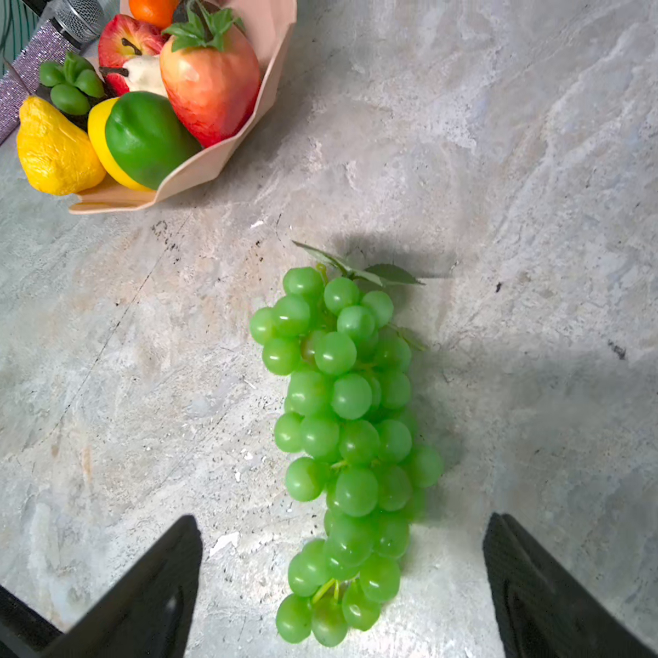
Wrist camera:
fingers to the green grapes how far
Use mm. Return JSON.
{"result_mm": 62}

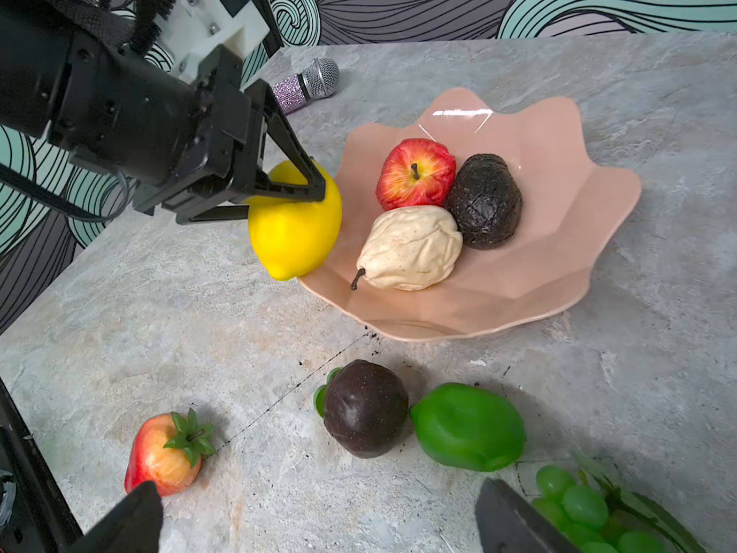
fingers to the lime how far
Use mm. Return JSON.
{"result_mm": 148}

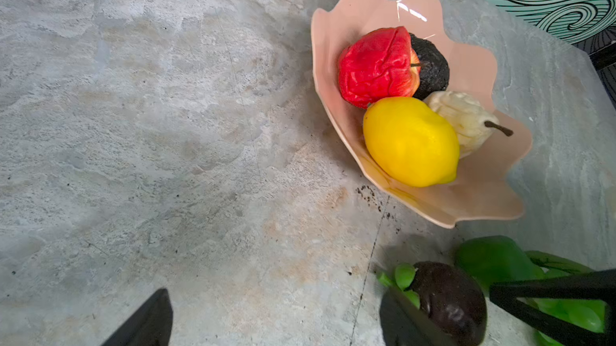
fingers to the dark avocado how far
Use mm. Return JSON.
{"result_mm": 268}

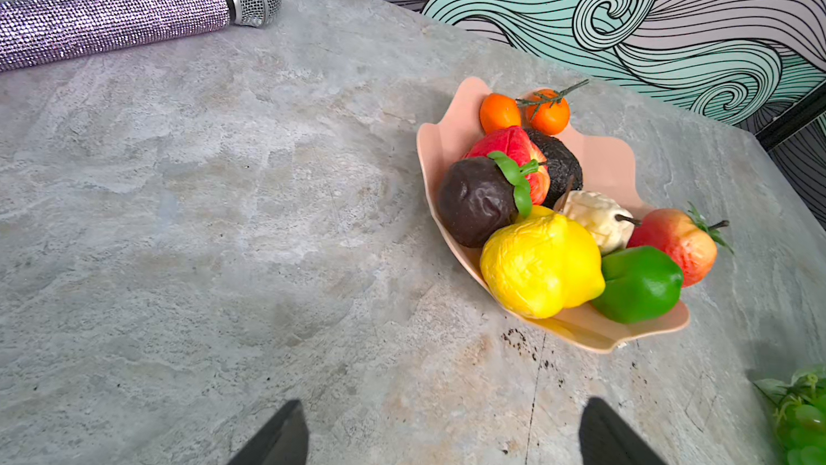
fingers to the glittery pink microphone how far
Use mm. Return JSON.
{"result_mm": 356}

